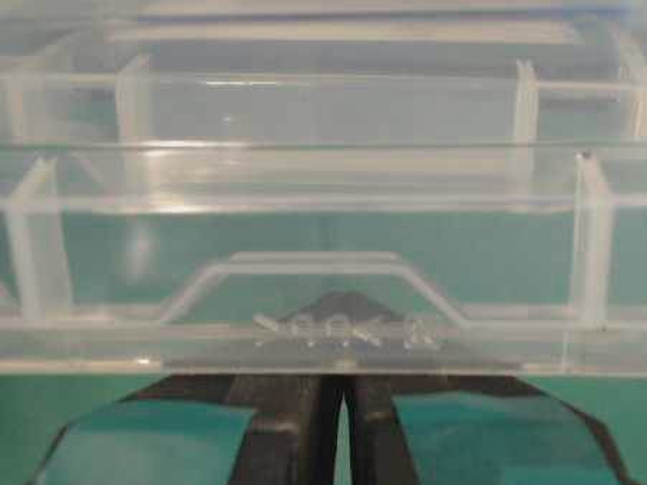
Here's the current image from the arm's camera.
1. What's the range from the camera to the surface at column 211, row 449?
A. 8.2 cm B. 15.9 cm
A
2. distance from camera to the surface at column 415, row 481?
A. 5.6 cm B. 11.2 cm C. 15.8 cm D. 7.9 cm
D
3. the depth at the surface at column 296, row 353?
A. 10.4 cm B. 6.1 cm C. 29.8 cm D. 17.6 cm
A
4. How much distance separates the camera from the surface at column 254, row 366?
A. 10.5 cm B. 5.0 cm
A
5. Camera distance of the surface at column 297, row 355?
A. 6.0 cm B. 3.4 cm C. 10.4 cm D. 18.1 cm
C
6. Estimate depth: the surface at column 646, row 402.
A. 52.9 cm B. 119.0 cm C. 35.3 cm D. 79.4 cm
C
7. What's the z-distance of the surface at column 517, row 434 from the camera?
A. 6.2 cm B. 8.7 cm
B
